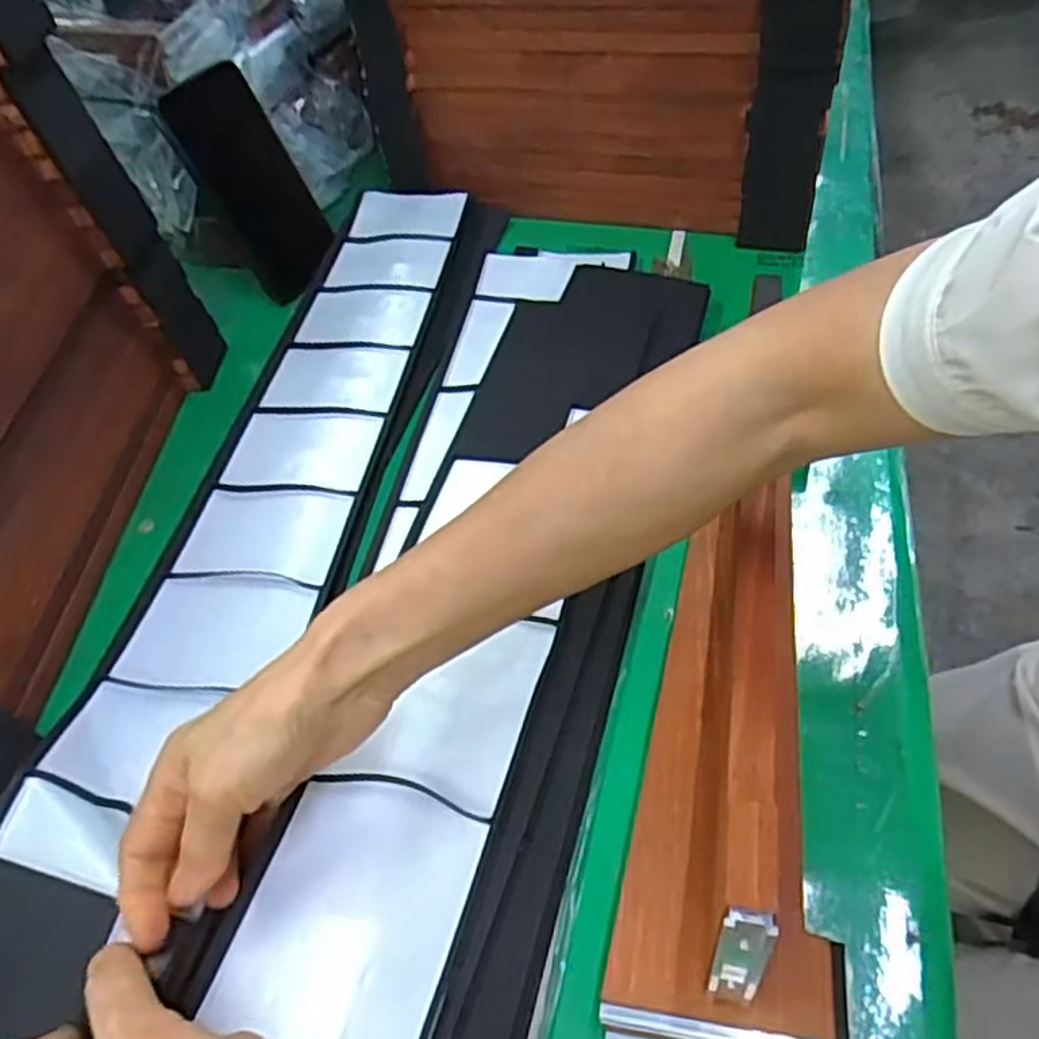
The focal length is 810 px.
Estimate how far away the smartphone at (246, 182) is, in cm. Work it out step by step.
Edge pixels: (181, 82), (304, 291)
Actual size parallel to the image plane ≈ 18.4 cm
Size in the image = √((304 − 181)² + (291 − 82)²) = 243 px
Distance = focal length × actual size ÷ size in the image = 810 × 18.4 ÷ 243 = 61.3 cm
